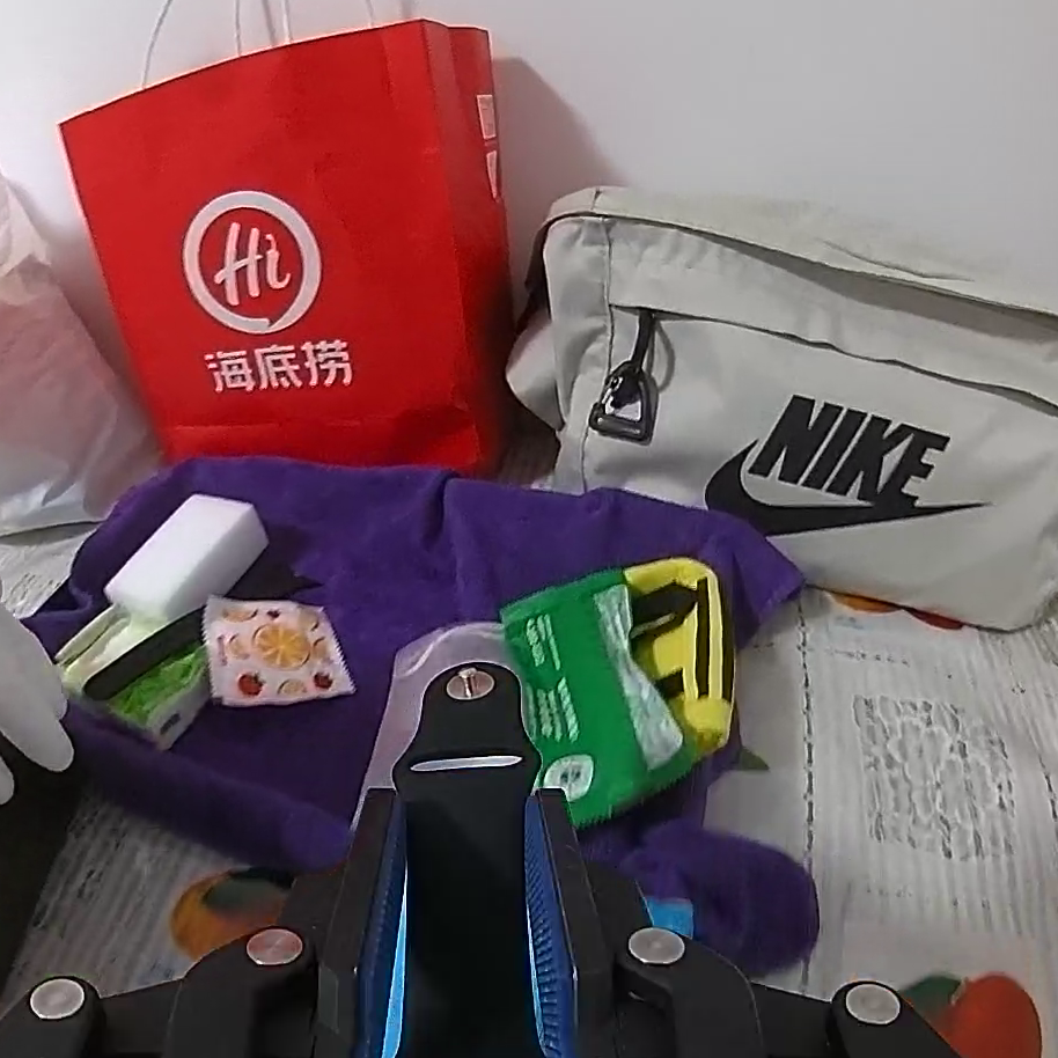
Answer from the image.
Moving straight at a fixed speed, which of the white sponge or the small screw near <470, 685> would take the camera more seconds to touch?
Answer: the white sponge
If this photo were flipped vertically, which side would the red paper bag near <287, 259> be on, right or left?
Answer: left
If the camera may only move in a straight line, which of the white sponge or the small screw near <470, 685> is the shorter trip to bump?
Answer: the small screw
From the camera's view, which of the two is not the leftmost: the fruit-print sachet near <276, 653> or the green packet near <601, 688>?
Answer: the green packet
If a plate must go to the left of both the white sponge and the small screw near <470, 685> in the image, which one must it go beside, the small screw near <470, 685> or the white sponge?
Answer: the white sponge
